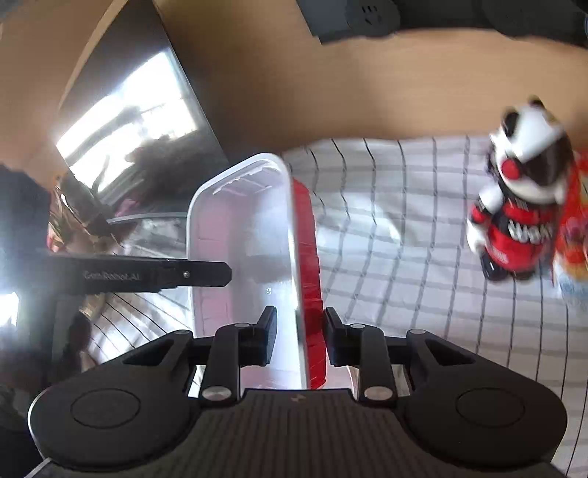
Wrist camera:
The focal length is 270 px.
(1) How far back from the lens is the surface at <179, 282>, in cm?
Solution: 17.2 cm.
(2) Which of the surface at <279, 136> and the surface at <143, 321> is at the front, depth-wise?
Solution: The surface at <279, 136>.
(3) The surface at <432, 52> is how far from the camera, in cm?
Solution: 23.3 cm.
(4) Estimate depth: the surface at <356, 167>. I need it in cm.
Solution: 41.8 cm.
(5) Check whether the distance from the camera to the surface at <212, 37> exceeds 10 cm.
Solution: Yes.
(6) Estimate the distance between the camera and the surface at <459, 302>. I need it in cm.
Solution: 33.1 cm.
